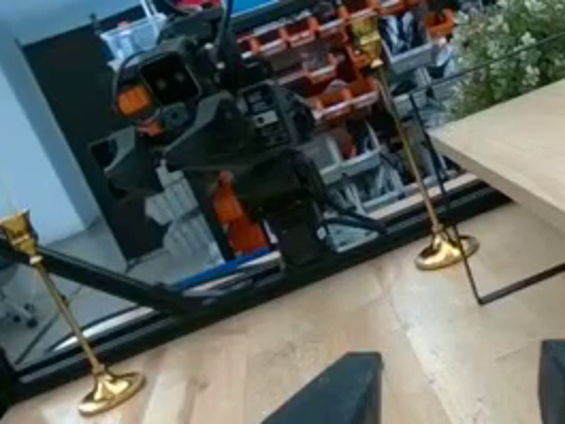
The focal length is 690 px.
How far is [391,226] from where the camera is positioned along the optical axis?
0.786 meters

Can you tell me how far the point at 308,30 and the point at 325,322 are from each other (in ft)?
5.947

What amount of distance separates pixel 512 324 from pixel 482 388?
81 mm

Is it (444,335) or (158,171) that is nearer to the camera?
(444,335)

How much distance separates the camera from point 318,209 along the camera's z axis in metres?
0.767

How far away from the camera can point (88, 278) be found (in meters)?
0.769

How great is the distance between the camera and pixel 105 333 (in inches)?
32.19

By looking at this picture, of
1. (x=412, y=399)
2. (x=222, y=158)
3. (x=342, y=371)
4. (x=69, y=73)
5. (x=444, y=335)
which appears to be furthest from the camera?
(x=69, y=73)

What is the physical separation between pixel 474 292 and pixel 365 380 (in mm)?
508

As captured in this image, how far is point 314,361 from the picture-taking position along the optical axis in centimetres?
57.9

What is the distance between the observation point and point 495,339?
0.485 metres

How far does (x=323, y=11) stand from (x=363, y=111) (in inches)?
13.97

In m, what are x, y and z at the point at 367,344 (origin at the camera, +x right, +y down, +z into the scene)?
(0.073, 0.111, 0.568)

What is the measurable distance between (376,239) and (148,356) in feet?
0.916

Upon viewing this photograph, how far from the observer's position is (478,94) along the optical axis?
63.9 centimetres

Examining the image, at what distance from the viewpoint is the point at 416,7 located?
228.5 centimetres

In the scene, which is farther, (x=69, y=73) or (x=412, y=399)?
(x=69, y=73)

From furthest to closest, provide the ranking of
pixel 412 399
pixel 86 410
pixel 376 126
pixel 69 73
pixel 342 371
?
1. pixel 69 73
2. pixel 376 126
3. pixel 86 410
4. pixel 412 399
5. pixel 342 371

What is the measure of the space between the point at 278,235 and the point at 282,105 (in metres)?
0.217

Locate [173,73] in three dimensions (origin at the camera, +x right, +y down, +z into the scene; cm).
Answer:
(-8.8, -11.6, 60.8)

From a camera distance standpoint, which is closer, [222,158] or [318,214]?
[222,158]

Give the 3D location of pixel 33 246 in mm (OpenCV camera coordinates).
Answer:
(-244, 35, 732)

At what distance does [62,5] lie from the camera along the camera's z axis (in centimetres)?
507.6
